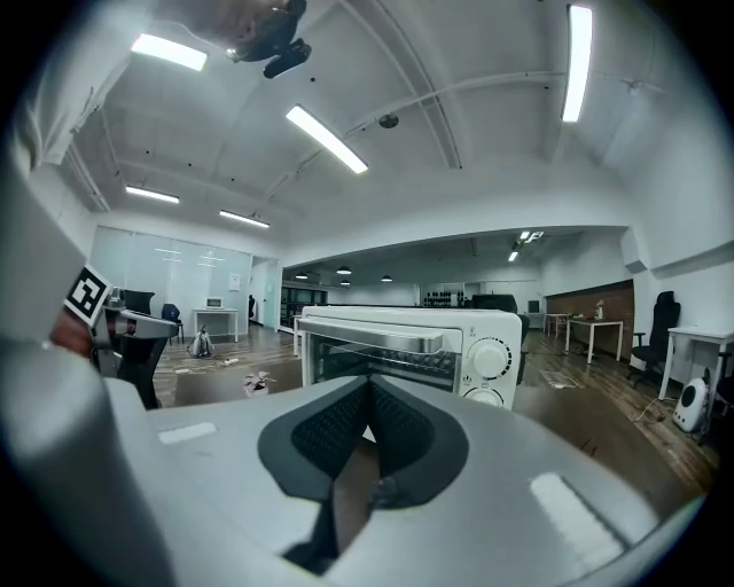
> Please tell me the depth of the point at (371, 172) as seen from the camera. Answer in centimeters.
around 234.0 centimeters
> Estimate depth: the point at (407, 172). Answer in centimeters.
around 229.6 centimeters
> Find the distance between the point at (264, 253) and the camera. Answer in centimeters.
around 415.9 centimeters
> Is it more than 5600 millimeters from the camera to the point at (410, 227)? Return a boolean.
false
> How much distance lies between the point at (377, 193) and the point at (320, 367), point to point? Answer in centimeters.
around 287.3 centimeters
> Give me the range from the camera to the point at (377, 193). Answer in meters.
around 2.626 meters
